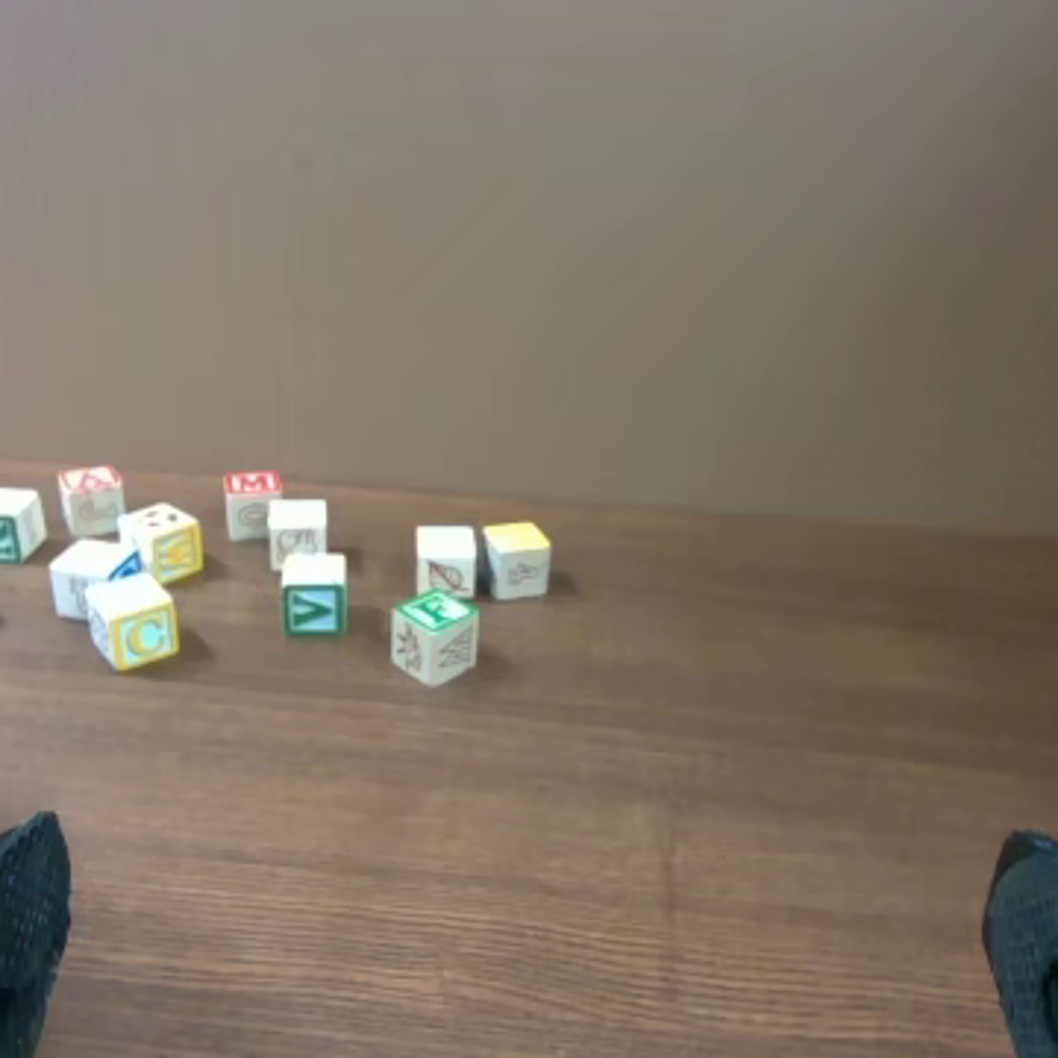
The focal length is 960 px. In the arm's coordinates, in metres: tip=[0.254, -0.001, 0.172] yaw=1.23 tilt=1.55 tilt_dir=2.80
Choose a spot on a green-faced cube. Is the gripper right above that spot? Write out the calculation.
Green-faced cube: at (436, 618)
Going straight down, the gripper lands: below the picture
Error right in the picture ≈ -0.030 m
Error up in the picture ≈ 0.303 m
Picture right, in the arm's axes = (cos(yaw), sin(yaw)) = (cos(1.23), sin(1.23)) = (0.334, 0.942)
Picture up, in the arm's axes = (-sin(yaw), cos(yaw)) = (-0.942, 0.334)
Move = error right × picture right + error up × picture up = -0.030 × (0.334, 0.942) + 0.303 × (-0.942, 0.334) = (-0.295, 0.073) m
Target = tip + move = (0.254, -0.001) + (-0.295, 0.073) = (-0.041, 0.072) m
Distance to move = √((-0.295)² + 0.073²) = 0.304 m
Lined up (within 0.02 m)? 0.304 ≥ 0.02, so no
